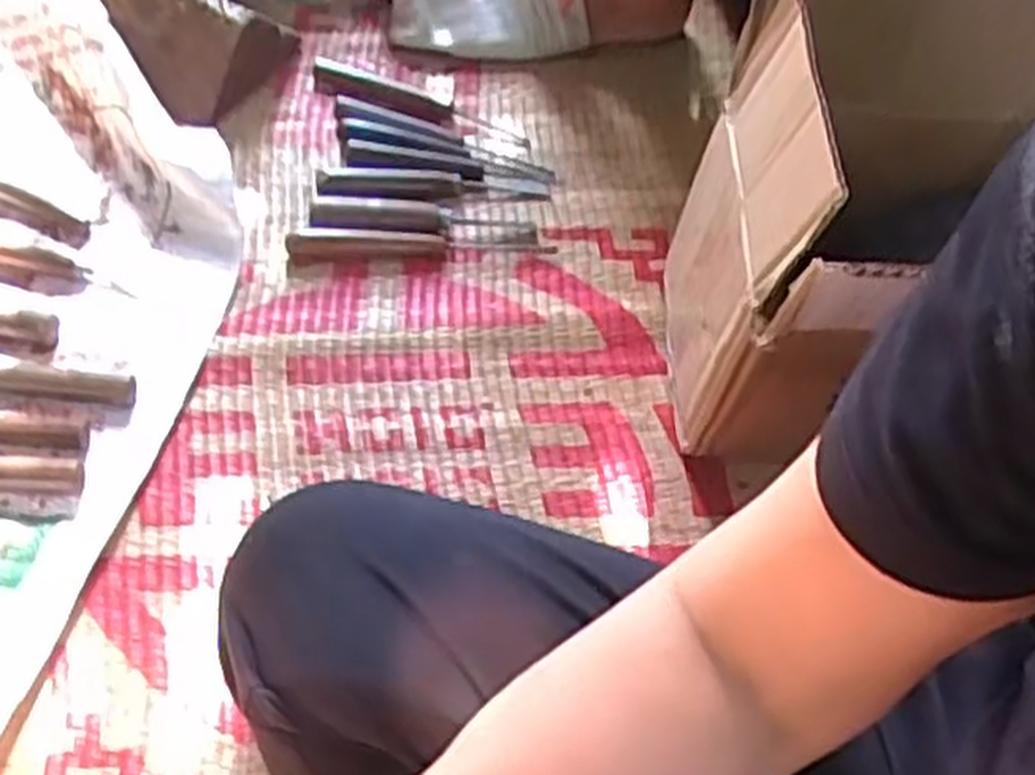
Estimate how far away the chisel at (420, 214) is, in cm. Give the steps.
Endpoints: (309, 211), (533, 223)
Physical span ≈ 15.9 cm
Apparent span = √((533 − 309)² + (223 − 211)²) = 224 px
Focal length ≈ 1010 px
Depth = focal length × physical span / apparent span = 1010 × 15.9 / 224 = 71.7 cm
